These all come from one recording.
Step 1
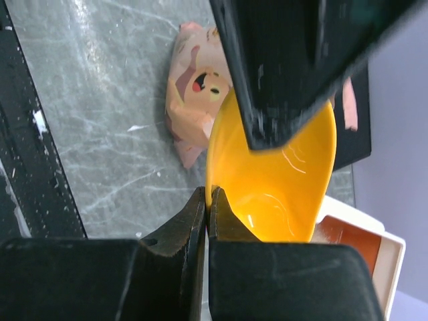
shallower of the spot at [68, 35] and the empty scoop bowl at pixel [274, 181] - the empty scoop bowl at pixel [274, 181]
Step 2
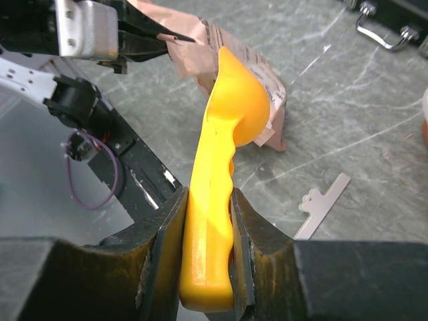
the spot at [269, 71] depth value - 45 centimetres
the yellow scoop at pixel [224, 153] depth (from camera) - 15 centimetres
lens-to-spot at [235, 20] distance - 63 centimetres
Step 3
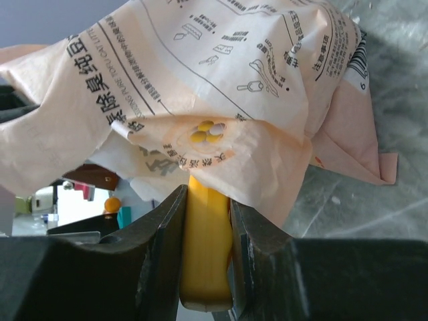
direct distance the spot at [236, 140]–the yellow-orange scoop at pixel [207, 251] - 6 centimetres
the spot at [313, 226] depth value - 23 centimetres
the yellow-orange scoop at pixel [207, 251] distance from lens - 11 centimetres
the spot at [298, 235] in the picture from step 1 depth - 15 centimetres
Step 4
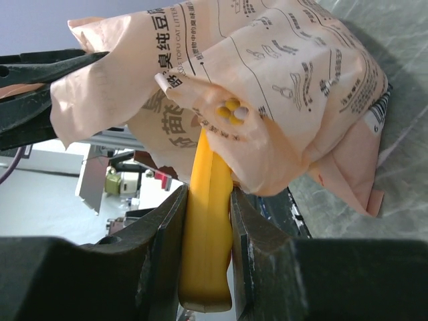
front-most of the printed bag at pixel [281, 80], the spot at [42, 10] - the printed bag at pixel [281, 80]
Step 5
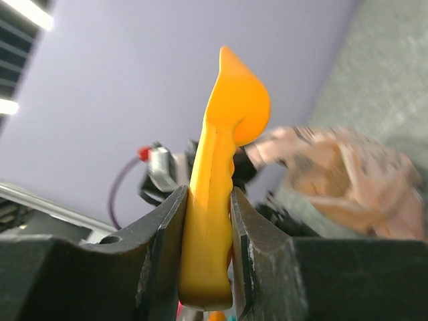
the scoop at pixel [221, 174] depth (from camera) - 14 centimetres
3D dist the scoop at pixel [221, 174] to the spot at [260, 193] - 78 centimetres
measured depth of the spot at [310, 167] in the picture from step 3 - 24 centimetres
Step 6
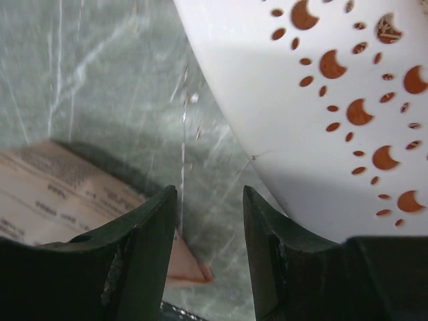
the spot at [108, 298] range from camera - 6 centimetres
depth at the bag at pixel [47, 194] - 20 centimetres
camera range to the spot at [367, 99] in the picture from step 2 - 50 centimetres
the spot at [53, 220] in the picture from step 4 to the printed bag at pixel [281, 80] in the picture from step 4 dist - 327 centimetres
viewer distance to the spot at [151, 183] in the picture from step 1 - 45 centimetres
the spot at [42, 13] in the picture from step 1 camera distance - 35 centimetres
